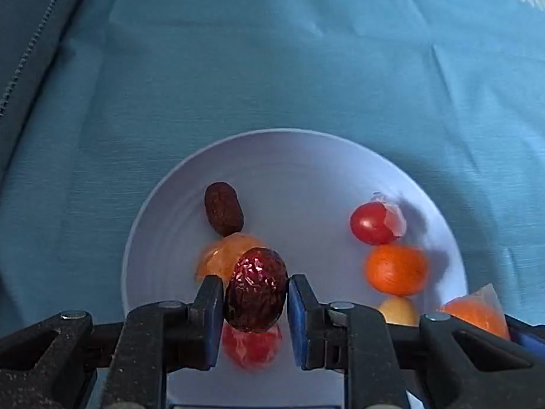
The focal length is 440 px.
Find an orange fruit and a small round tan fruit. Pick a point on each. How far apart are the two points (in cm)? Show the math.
Orange fruit: pixel (396, 270), depth ≈ 23.7 cm
Small round tan fruit: pixel (400, 311), depth ≈ 23.1 cm
Offset in the image plane ≈ 2.2 cm
Depth offset = 23.7 - 23.1 = 0.6 cm
Distance = √(offset in the image plane² + depth offset²) = √(2.2² + 0.6²) = 2.3 cm
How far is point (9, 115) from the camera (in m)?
0.273
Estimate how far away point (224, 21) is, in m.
0.384
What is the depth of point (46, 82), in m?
0.327
